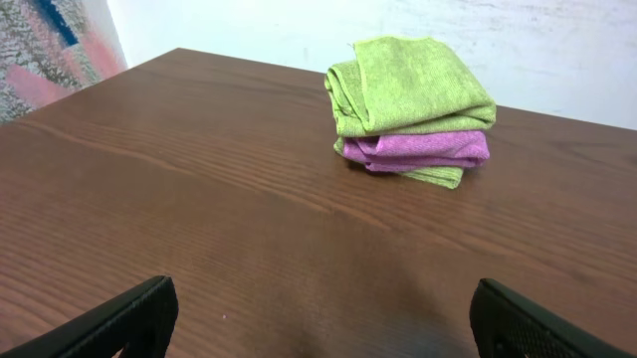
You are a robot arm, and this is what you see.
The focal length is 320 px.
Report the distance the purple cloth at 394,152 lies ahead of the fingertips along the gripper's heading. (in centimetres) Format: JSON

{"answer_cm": 22.9}

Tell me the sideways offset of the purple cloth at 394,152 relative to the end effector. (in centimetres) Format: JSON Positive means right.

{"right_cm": 7.3}

